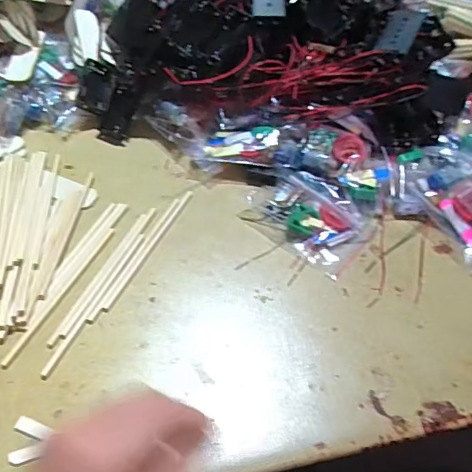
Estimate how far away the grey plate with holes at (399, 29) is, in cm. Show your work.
Edge pixels: (410, 9), (388, 52)
Actual span ≈ 4.5 cm
Span in pixels = √((410 - 388)² + (52 - 9)²) = 48 px
Focal length ≈ 470 px
Distance from the camera = focal length × actual span / span in pixels = 470 × 4.5 / 48 = 44.1 cm
